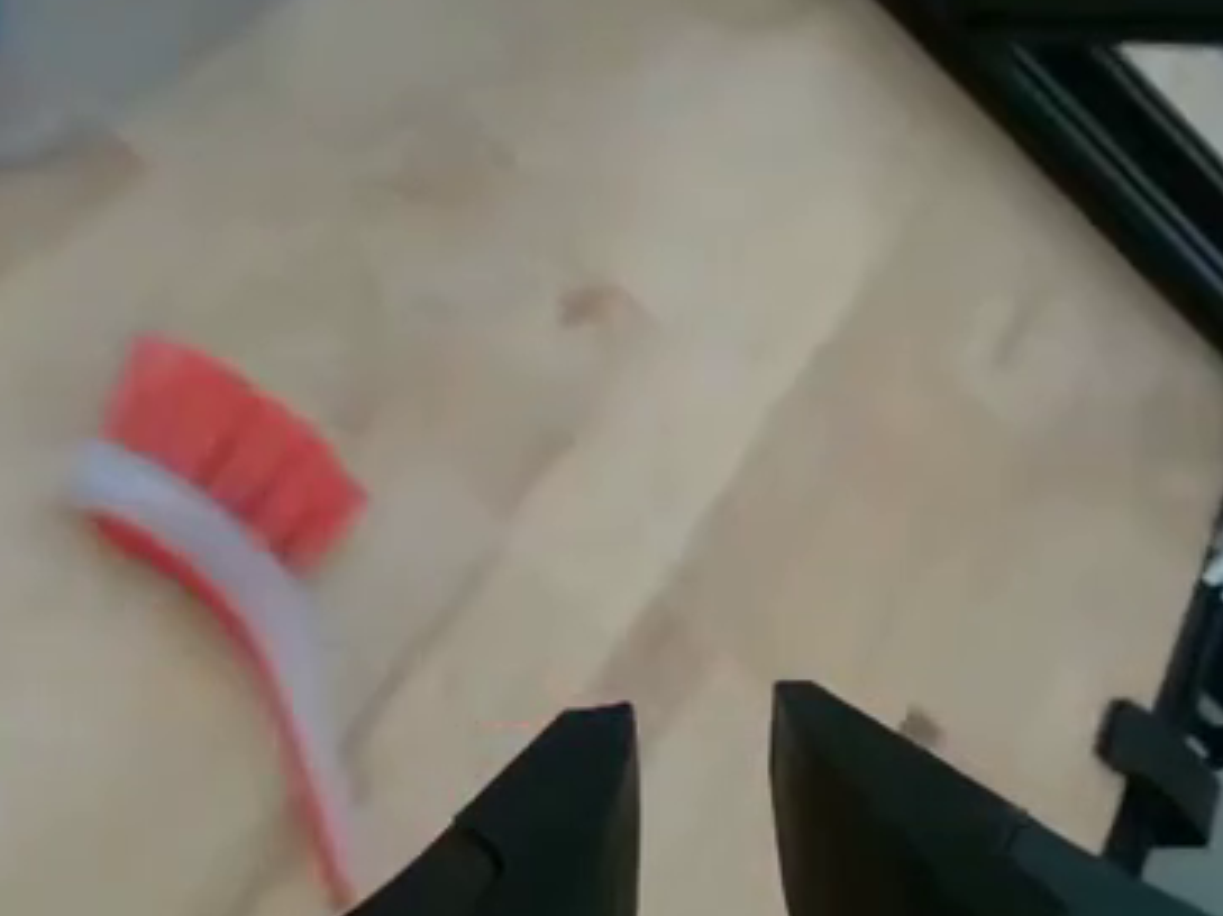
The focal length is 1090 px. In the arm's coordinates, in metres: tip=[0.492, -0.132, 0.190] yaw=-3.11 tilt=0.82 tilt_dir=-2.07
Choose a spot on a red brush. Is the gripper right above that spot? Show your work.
Red brush: pixel (220, 489)
Spot straight below the gripper: (271, 830)
Offset right in the image: about -0.023 m
Offset up in the image: about 0.081 m
Image right, in the arm's axes = (cos(yaw), sin(yaw)) = (cos(-3.11), sin(-3.11)) = (-1.000, -0.032)
Image up, in the arm's axes = (-sin(yaw), cos(yaw)) = (0.032, -1.000)
Move = offset right * image right + offset up * image up = -0.023 * (-1.000, -0.032) + 0.081 * (0.032, -1.000) = (0.026, -0.080) m
Goal = tip + move = (0.492, -0.132) + (0.026, -0.080) = (0.518, -0.212) m
Length of the move = sqrt(0.026^2 + (-0.080)^2) = 0.084 m
Lined up (within 0.02 m)? 0.084 >= 0.02, so no
